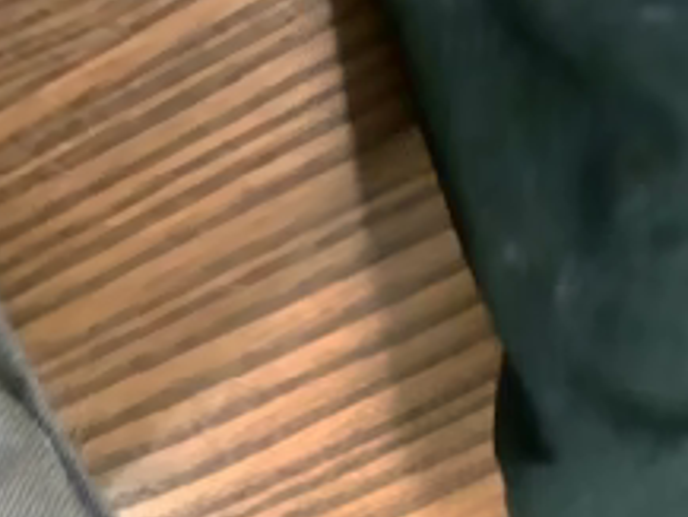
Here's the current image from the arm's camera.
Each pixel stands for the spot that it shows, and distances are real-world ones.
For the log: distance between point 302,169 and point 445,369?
~4.8 centimeters

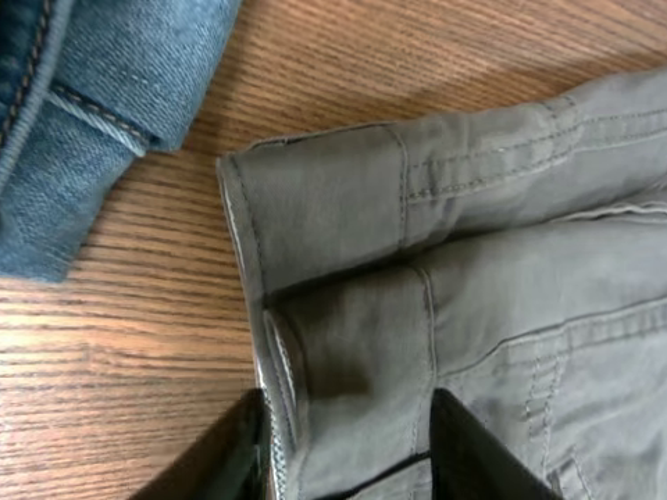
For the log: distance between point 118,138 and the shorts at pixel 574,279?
~13.9 centimeters

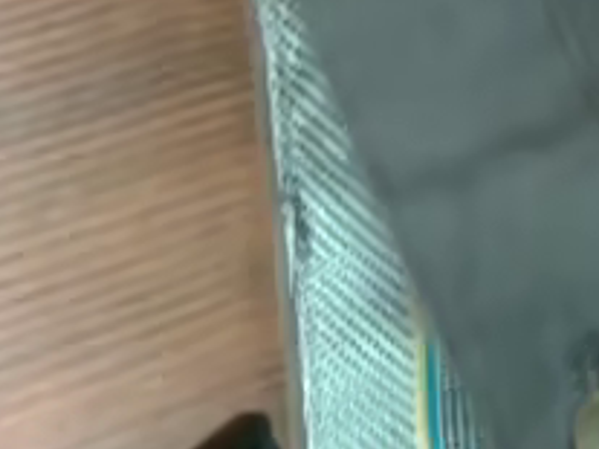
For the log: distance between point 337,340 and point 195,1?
~5.5 centimeters

